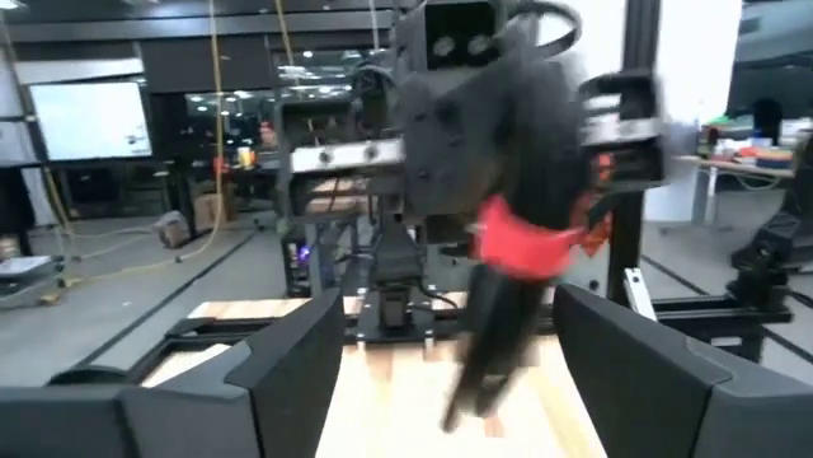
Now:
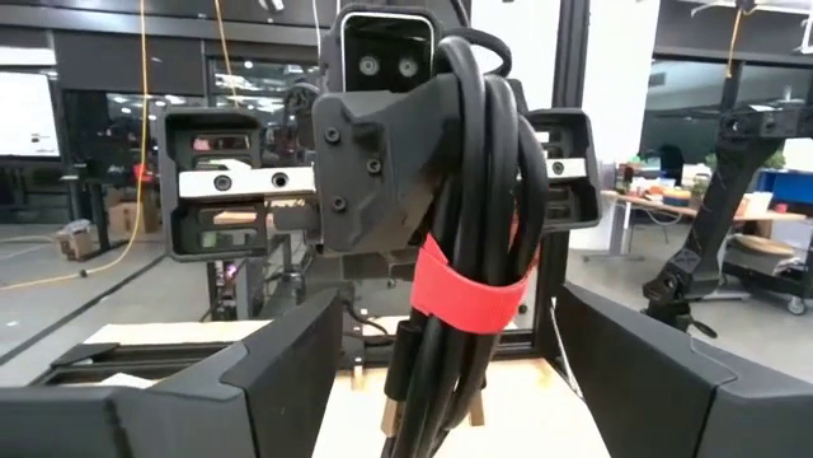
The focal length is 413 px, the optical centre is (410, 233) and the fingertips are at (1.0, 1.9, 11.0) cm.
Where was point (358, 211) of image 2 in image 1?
[439, 177]
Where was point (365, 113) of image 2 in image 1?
[445, 90]
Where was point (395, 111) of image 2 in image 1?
[470, 86]
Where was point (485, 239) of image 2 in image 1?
[546, 197]
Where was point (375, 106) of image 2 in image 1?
[453, 82]
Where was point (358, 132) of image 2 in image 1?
[439, 108]
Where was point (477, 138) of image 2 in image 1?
[540, 106]
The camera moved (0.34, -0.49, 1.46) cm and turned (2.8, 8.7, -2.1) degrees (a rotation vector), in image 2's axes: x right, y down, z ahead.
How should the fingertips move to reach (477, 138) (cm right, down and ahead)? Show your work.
Same point in image 1: (540, 106)
Lens distortion: small
Corrected for the turn = (540, 106) rotated by (-2.8, -8.7, 2.1) degrees = (476, 135)
Disparity in y = 135 − 138 = -3 px, too small to triangulate
Depth by eye ≈ 9.4 cm
Right of the camera = (x − centre x) × depth / focal length = (477 − 410) × 9.4 / 413 = 1.5 cm
Down from the camera = (y − centre y) × depth / focal length = (138 − 233) × 9.4 / 413 = -2.2 cm
Offset = (right, down, depth) − fingertips = (1.5, -2.2, 9.4) − (1.0, 1.9, 11.0) = (0.5, -4.1, -1.6) cm
Between the fingers? no
